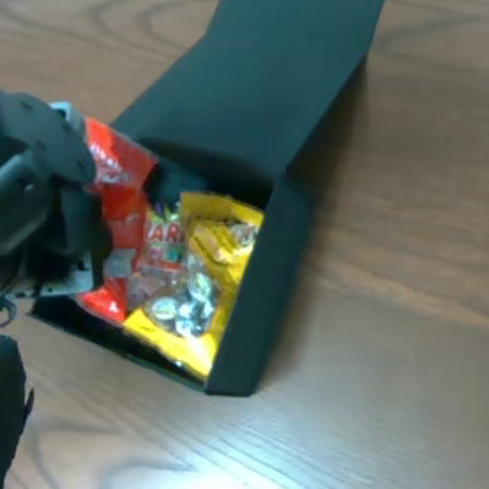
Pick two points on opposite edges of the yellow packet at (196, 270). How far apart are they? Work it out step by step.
Real span ≈ 14.3 cm
Edge pixels: (164, 355), (224, 198)
Span in pixels = √((224 - 164)² + (355 - 198)²) = 168 px
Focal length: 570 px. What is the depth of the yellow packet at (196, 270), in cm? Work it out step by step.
Depth = focal length × real span / span in pixels = 570 × 14.3 / 168 = 48.5 cm
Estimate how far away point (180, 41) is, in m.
0.682
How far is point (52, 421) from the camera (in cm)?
55.4
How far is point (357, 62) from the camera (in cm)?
56.9
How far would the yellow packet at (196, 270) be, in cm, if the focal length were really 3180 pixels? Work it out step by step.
Depth = focal length × real span / span in pixels = 3180 × 14.3 / 168 = 270.7 cm
